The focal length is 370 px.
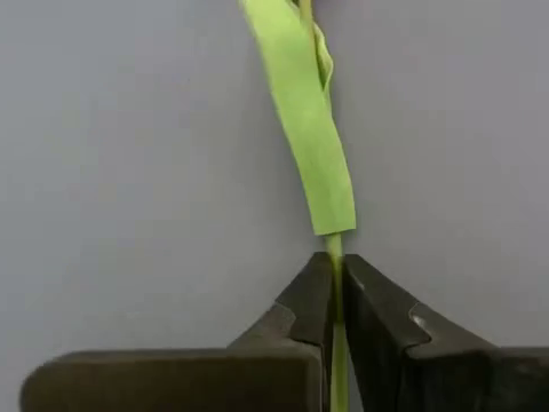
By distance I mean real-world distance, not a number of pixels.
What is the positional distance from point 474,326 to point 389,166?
0.054 m

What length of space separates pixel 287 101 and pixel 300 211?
34mm

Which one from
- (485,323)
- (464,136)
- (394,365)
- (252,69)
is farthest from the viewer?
(252,69)

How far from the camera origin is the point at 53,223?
126 mm

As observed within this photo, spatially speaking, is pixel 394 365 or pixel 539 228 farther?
pixel 539 228

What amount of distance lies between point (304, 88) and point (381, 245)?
0.176ft

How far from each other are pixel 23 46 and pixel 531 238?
20.0 centimetres

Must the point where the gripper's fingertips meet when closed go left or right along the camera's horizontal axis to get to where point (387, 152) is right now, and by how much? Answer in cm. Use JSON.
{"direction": "right", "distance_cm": 1.9}

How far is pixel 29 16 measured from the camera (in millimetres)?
163

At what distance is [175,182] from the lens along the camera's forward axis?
4.97 inches

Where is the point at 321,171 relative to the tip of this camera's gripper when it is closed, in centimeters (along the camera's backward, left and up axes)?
(-0.5, 0.4, 3.1)

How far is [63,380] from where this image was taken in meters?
0.038

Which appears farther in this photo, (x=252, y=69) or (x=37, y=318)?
(x=252, y=69)

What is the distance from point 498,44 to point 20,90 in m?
0.182

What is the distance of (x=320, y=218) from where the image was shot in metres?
0.112

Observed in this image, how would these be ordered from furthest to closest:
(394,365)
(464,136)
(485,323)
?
(464,136) → (485,323) → (394,365)

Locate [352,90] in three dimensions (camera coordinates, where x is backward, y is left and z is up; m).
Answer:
(-0.131, -0.028, 0.041)

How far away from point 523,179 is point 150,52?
142 mm

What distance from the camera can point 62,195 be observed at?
129 mm

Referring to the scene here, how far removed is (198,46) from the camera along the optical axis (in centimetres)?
14.7

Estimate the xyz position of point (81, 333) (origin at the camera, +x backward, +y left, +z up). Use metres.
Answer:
(-0.111, 0.056, -0.037)

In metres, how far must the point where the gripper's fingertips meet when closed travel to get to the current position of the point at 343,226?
0.014

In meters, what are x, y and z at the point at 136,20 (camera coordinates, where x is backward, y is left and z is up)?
(-0.156, 0.056, 0.076)

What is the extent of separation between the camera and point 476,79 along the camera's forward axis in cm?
12.7

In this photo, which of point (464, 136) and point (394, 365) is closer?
point (394, 365)

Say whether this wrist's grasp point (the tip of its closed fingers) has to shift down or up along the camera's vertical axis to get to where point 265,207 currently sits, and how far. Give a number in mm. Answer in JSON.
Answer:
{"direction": "up", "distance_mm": 20}

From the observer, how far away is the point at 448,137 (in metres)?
0.120
